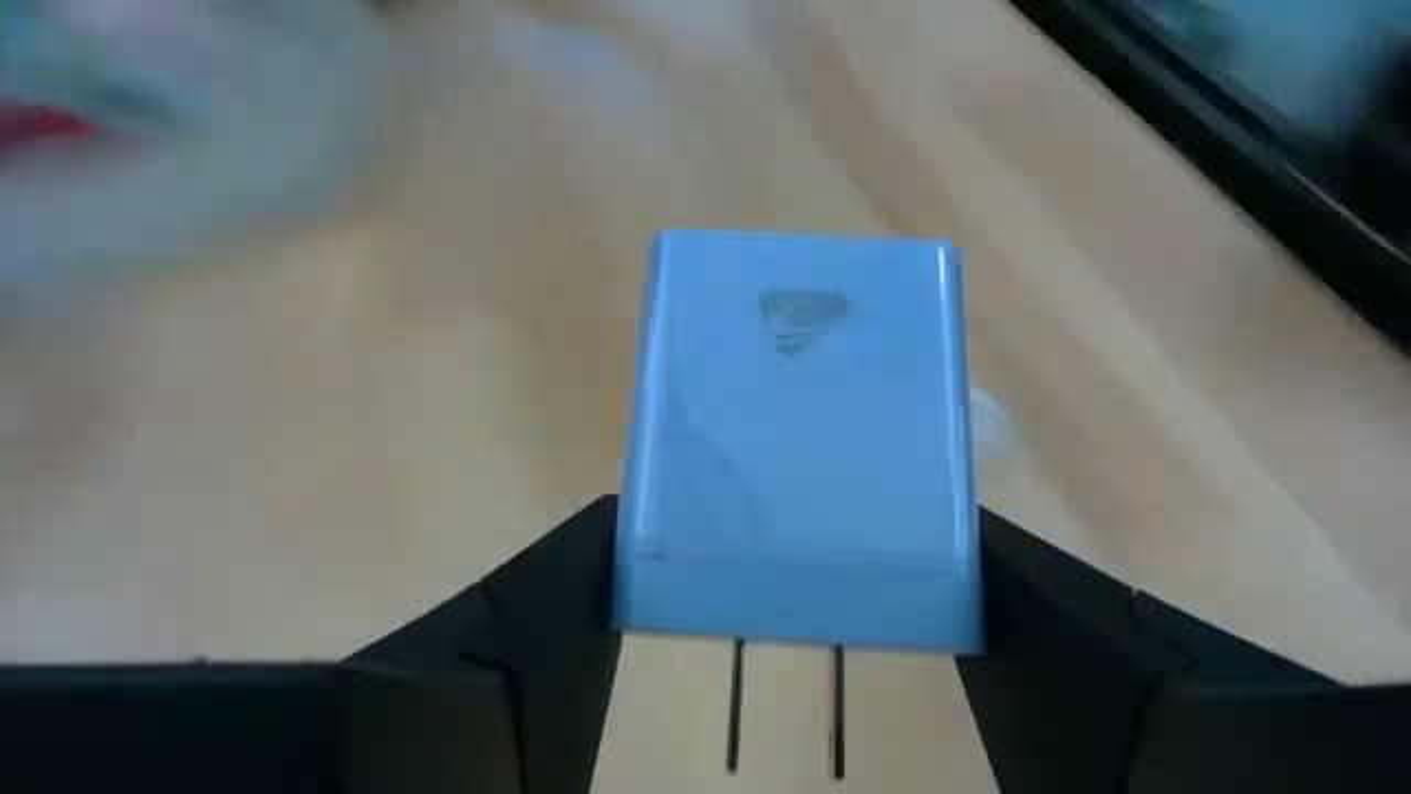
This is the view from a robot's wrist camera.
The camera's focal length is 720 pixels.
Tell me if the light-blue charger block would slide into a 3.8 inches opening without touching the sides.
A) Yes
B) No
A
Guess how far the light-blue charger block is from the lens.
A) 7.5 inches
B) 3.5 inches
B
